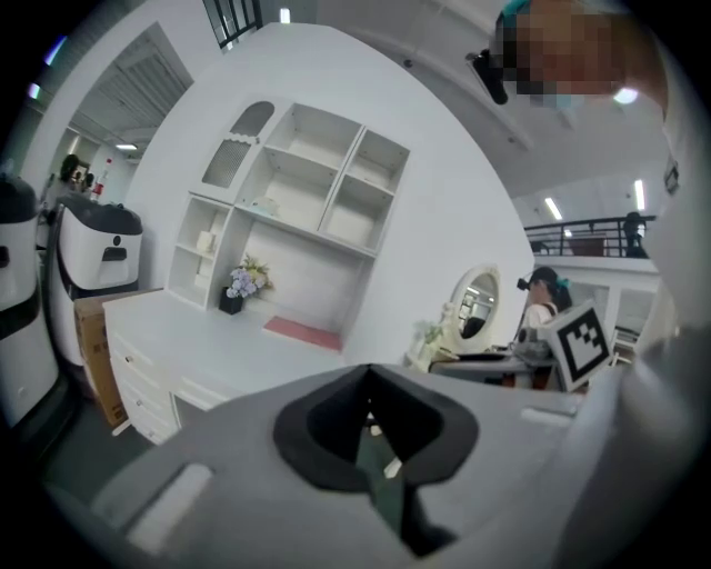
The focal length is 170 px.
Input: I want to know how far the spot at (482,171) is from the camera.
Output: 1107 millimetres
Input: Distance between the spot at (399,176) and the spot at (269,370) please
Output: 1040 millimetres
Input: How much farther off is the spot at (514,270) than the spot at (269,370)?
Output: 799 millimetres
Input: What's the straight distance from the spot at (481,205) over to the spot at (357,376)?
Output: 1604 millimetres
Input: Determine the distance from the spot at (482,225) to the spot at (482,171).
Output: 504 millimetres
